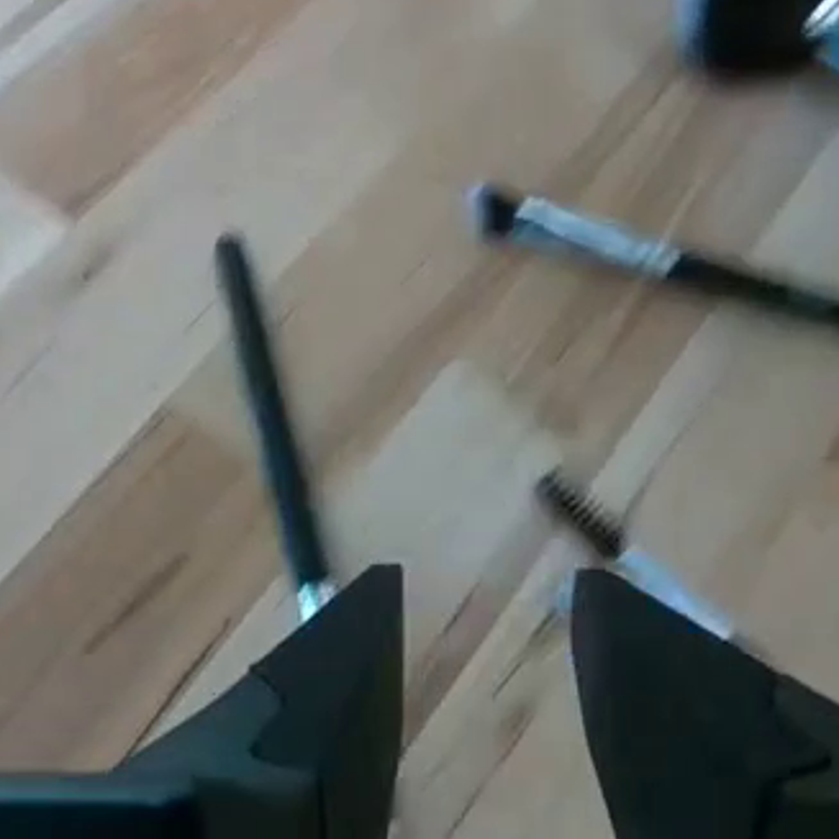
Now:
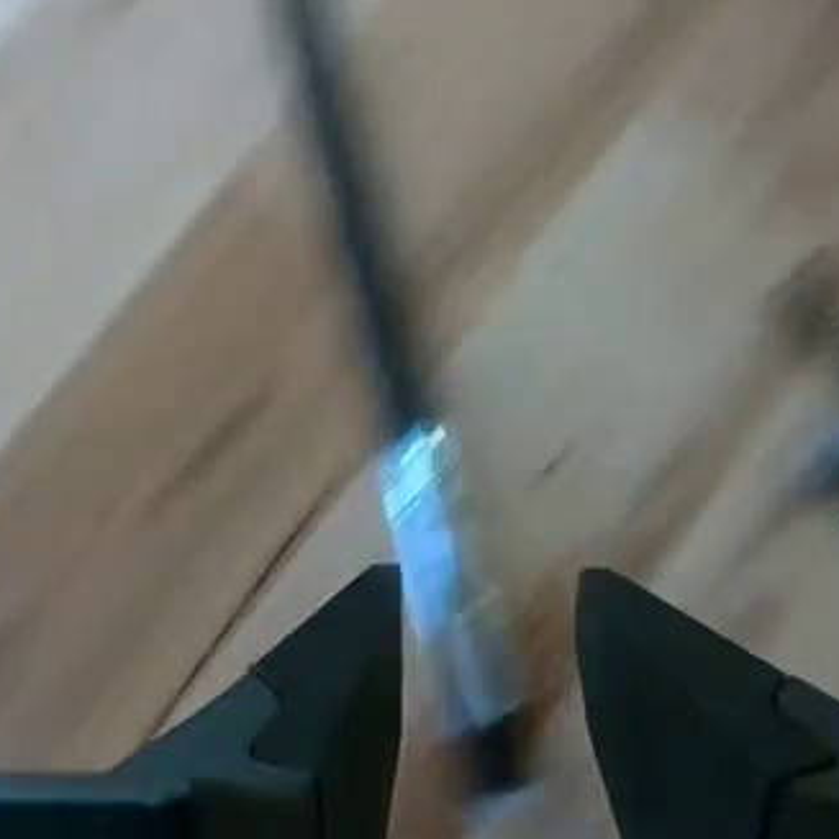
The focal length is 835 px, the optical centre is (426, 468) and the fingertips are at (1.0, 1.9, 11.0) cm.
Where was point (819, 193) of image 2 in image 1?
[564, 423]
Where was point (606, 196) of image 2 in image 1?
[428, 418]
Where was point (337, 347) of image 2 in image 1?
[240, 520]
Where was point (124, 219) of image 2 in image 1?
[89, 428]
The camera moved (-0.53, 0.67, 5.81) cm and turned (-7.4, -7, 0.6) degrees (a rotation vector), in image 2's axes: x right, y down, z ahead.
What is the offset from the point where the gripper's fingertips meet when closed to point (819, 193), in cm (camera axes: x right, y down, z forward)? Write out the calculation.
Same point in image 1: (564, 423)
Lens distortion: small
With the camera's turn undone = (564, 423) rotated by (7.4, 7, -0.6) degrees = (674, 308)
Disparity in x = 674 - 819 = -145 px
Pixels from centre = 674 - 426 = 248 px
Depth = (focal length * move right - pixels from centre * move ahead) / disparity = (835 * (-0.53) - 248 * 5.81) / (-145) = (-442.55 - 1440.88) / (-145) = -1883.43 / (-145) = 13.0 cm
Right of the camera = (x - centre x) * depth / focal length = (819 - 426) * 13.0 / 835 = 6.1 cm
Down from the camera = (y - centre y) * depth / focal length = (193 - 468) * 13.0 / 835 = -4.3 cm
Offset = (right, down, depth) - fingertips = (6.1, -4.3, 13.0) - (1.0, 1.9, 11.0) = (5.1, -6.2, 2.0) cm
Between the fingers? no
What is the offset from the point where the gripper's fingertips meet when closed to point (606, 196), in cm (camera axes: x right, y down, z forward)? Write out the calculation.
Same point in image 1: (428, 418)
Lens distortion: small
With the camera's turn undone = (428, 418) rotated by (7.4, 7, -0.6) degrees = (530, 307)
Disparity in y = 307 - 196 = 111 px
Pixels from centre = 307 - 468 = -161 px
Depth = (focal length * move down - pixels from centre * move ahead) / disparity = (835 * 0.67 - (-161) * 5.81) / 111 = (559.45 - (-935.41)) / 111 = 1494.86 / 111 = 13.5 cm
Right of the camera = (x - centre x) * depth / focal length = (606 - 426) * 13.5 / 835 = 2.9 cm
Down from the camera = (y - centre y) * depth / focal length = (196 - 468) * 13.5 / 835 = -4.4 cm
Offset = (right, down, depth) - fingertips = (2.9, -4.4, 13.5) - (1.0, 1.9, 11.0) = (1.9, -6.3, 2.5) cm
Between the fingers? no
